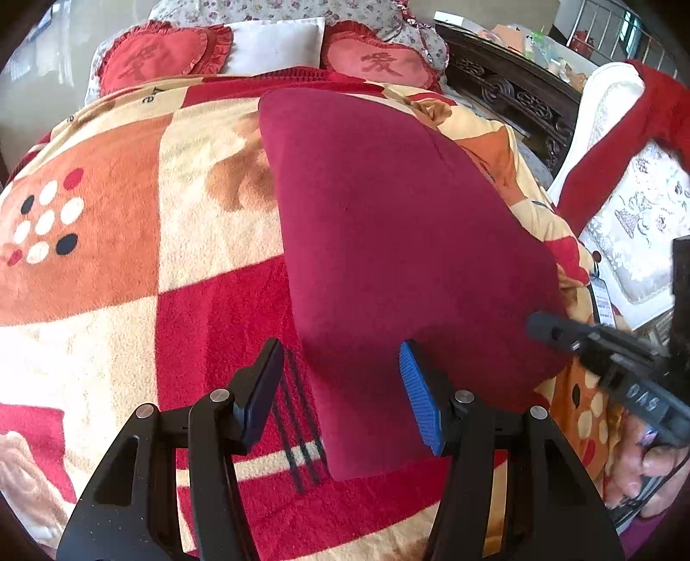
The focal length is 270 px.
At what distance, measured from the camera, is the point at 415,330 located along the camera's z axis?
13.3cm

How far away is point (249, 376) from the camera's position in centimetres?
8.8

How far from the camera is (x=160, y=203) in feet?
0.624

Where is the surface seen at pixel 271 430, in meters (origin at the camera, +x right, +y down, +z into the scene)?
(-0.039, 0.082, 0.129)

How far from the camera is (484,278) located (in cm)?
14.9

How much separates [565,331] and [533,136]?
110.4cm

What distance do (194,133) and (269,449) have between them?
0.278 metres

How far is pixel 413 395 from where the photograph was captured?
3.78 inches

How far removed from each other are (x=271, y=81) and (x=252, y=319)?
0.348m

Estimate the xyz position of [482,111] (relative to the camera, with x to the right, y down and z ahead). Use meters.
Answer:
(0.528, -0.642, 0.740)

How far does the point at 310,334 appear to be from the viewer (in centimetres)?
13.3

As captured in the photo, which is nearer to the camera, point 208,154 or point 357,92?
point 208,154

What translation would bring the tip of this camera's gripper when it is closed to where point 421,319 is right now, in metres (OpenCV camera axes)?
(0.043, -0.016, 0.005)

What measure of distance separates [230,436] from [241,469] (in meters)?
0.084

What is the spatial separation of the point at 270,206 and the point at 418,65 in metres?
0.836

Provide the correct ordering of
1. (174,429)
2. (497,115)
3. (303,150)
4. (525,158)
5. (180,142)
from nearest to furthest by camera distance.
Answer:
(174,429)
(303,150)
(180,142)
(525,158)
(497,115)

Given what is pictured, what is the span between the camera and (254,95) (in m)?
0.266

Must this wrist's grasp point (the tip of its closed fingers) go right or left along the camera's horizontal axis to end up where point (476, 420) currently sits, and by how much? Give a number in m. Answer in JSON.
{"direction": "right", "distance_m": 0.040}

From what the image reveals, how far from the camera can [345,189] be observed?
0.152 meters

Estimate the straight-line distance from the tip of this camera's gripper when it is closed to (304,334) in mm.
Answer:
21

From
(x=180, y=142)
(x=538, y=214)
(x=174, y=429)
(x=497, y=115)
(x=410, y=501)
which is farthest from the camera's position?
(x=497, y=115)

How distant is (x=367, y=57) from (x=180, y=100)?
645mm

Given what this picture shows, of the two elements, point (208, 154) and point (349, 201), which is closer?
point (349, 201)

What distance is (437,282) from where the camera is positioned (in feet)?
0.467

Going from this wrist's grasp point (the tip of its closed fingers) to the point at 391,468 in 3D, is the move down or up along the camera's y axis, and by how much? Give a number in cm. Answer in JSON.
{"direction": "down", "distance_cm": 6.1}

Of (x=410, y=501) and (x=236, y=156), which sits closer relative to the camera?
(x=410, y=501)

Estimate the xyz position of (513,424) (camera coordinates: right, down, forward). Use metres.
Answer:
(0.055, 0.045, 0.063)
